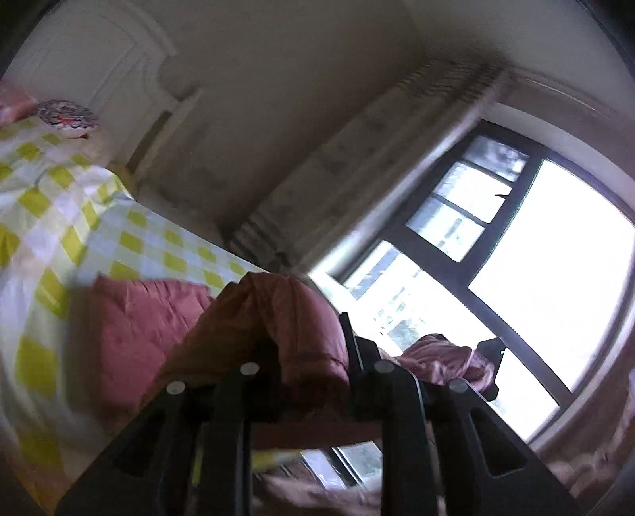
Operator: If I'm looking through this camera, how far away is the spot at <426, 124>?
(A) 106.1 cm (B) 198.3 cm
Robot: A
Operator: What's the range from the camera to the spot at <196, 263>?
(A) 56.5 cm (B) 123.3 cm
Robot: A
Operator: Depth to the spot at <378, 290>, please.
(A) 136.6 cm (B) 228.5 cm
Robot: A
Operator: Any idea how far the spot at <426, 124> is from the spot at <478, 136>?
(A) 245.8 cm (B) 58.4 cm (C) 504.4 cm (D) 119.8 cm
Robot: B
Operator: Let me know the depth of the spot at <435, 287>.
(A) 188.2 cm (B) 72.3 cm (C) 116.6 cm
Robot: C
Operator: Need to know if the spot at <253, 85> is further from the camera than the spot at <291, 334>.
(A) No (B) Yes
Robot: B
